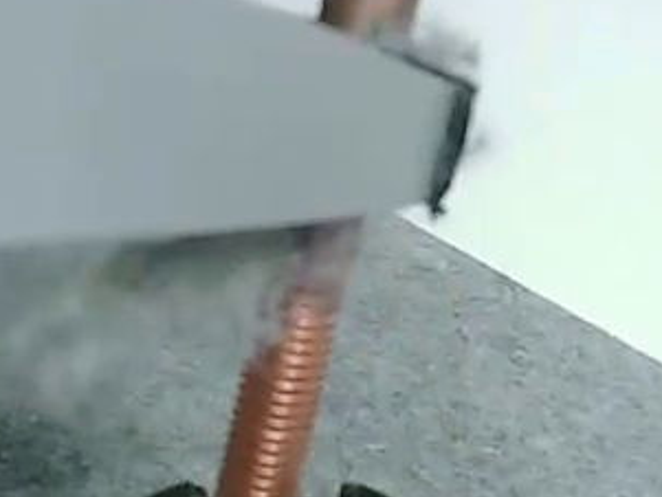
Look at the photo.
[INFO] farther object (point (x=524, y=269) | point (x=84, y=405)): Point (x=524, y=269)
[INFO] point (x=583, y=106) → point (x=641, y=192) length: 5 cm
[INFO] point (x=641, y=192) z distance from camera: 50 cm
